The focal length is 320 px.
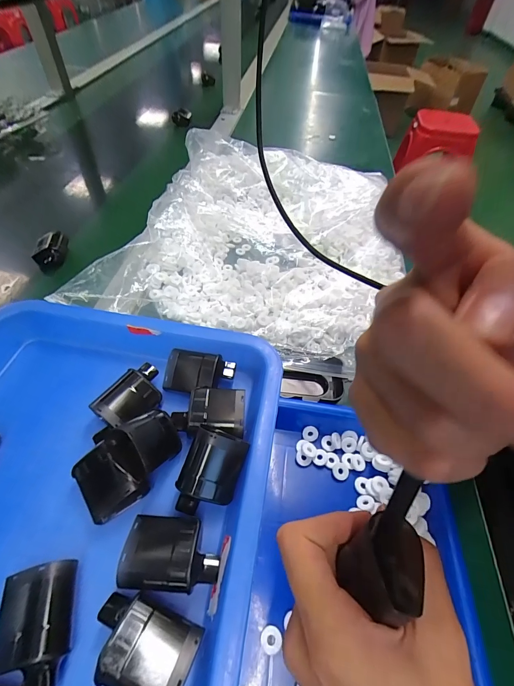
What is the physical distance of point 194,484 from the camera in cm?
20.7

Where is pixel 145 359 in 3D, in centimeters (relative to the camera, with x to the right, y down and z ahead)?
(-10.0, 1.5, 29.1)

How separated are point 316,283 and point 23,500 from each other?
13.47 inches

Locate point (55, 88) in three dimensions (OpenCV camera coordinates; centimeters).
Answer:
(-52.1, -65.7, 83.6)

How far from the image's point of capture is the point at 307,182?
51.8cm

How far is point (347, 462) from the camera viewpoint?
0.272m

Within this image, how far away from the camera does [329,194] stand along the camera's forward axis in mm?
492

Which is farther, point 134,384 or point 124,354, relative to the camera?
point 124,354

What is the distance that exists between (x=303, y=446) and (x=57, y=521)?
7.26 inches

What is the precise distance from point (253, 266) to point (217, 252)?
0.061 m

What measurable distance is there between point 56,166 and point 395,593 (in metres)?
0.925

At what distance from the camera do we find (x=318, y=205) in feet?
1.570

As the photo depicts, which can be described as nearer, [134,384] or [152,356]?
[134,384]

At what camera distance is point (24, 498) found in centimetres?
21.9

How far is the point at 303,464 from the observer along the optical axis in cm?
27.0

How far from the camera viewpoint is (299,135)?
2.569ft

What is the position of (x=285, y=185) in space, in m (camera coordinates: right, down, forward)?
(0.045, -0.244, 0.503)

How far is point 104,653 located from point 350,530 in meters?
0.130

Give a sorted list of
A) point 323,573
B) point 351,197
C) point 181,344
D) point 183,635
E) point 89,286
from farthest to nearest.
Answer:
point 351,197 > point 89,286 > point 181,344 > point 183,635 > point 323,573

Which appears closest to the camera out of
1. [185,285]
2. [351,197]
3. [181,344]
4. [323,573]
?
[323,573]

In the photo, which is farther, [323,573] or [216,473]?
[216,473]

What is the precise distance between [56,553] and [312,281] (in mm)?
348

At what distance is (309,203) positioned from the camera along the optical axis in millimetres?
484
